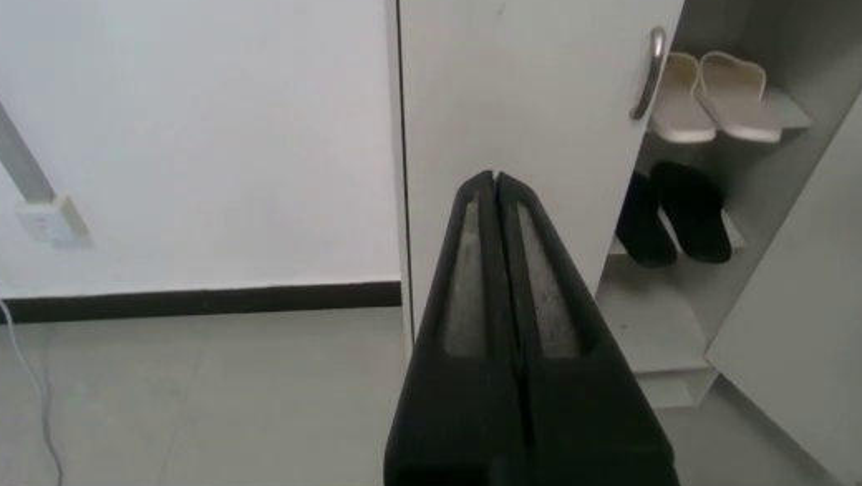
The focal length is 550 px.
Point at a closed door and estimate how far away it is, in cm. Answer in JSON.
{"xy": [527, 106], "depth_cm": 52.8}
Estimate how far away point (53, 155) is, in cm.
86.4
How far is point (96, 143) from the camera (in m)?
0.856
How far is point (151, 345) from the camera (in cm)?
107.5
